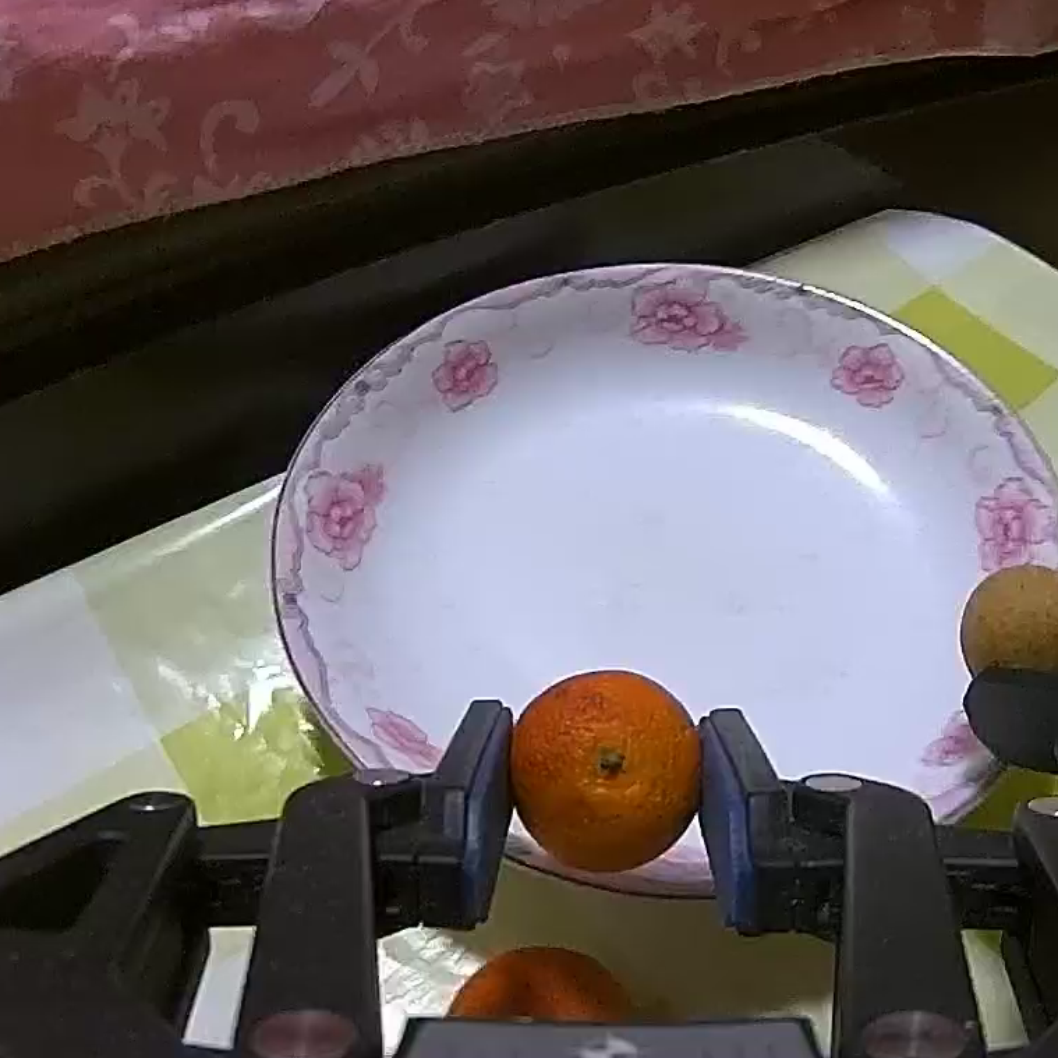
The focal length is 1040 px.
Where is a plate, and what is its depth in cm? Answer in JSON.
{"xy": [725, 485], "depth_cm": 26.8}
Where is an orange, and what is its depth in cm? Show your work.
Pixel: (601, 750)
Edge pixels: (605, 672), (605, 871)
Size in pixels = 871 − 672 = 199 px
Actual size ≈ 2.8 cm
Depth = focal length × actual size / size in pixels = 1040 × 2.8 / 199 = 14.6 cm
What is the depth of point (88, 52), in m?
0.204
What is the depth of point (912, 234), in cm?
35.4
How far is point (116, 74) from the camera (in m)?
0.209
